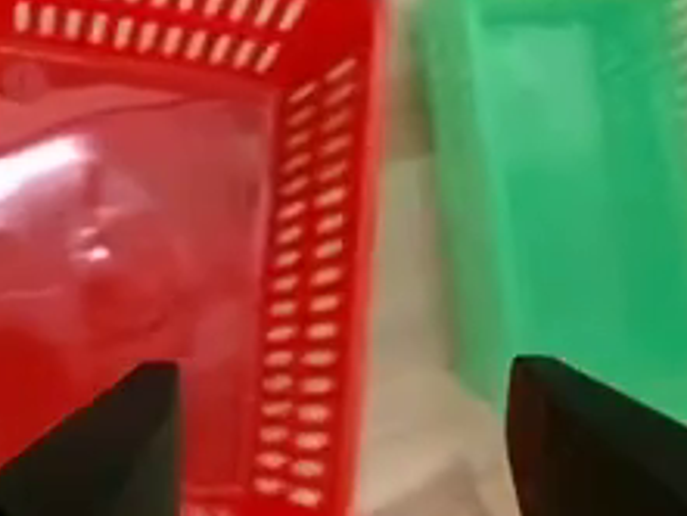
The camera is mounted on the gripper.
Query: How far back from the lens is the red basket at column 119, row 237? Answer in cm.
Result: 28.9
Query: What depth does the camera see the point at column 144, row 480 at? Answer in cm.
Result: 8.2
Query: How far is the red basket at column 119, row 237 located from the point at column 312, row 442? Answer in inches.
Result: 3.2
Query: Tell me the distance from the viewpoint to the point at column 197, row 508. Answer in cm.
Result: 28.5
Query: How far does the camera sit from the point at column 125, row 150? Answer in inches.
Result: 11.5
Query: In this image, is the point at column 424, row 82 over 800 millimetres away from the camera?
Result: Nope.
